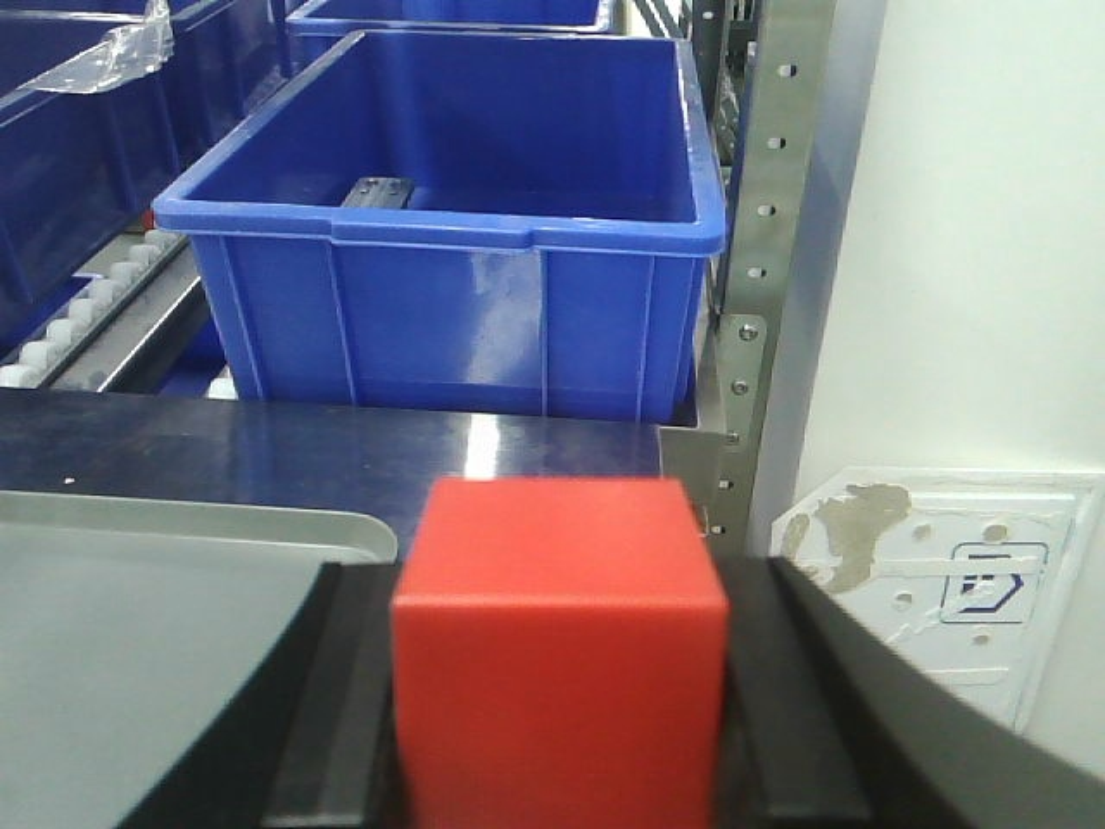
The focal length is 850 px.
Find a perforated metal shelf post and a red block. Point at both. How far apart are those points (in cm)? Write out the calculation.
Perforated metal shelf post: pixel (769, 225), depth ≈ 64.8 cm
Red block: pixel (556, 648), depth ≈ 8.1 cm
Offset across the image ≈ 21.9 cm
Depth offset = 64.8 − 8.1 = 56.7 cm
Straight-line distance = √(offset across the image² + depth offset²) = √(21.9² + 56.7²) = 60.8 cm
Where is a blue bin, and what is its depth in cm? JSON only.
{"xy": [458, 225], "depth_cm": 51.2}
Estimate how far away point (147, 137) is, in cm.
90.5
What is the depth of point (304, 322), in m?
0.565
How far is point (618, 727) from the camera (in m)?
0.083
